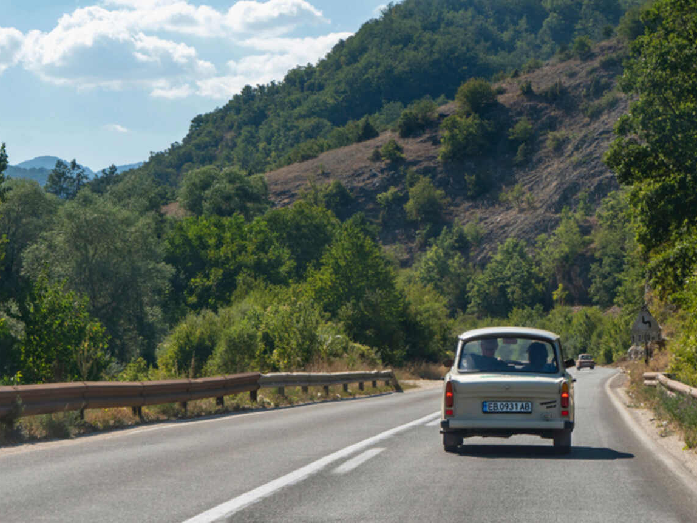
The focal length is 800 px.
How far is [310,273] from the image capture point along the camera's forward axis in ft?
227

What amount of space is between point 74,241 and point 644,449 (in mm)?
50947

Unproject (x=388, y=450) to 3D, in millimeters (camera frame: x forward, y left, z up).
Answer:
(10458, -518, -2460)

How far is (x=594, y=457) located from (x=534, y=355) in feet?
4.81

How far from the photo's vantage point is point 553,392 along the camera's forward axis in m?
9.92

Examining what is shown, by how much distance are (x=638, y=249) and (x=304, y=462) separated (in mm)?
35722

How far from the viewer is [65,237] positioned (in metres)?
55.9

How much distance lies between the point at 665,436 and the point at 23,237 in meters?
54.2

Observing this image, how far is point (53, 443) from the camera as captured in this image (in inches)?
441

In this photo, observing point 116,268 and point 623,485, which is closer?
point 623,485

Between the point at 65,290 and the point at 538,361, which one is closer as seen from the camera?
the point at 538,361

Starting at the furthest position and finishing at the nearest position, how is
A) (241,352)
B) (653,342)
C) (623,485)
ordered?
(653,342) → (241,352) → (623,485)

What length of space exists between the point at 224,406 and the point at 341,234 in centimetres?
4976

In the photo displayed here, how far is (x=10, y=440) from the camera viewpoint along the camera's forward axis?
36.5ft

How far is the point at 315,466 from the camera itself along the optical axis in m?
8.69

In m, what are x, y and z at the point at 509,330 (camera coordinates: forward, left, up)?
(10.77, -2.16, -0.92)

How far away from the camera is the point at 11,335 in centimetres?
3879

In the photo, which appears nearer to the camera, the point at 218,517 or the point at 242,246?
the point at 218,517

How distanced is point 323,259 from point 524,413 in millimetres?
54315

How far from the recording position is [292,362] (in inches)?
1228

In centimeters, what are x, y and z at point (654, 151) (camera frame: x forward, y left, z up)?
(2711, -1036, 372)

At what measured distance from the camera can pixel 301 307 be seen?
113 ft

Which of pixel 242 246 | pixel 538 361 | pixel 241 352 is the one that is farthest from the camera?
pixel 242 246
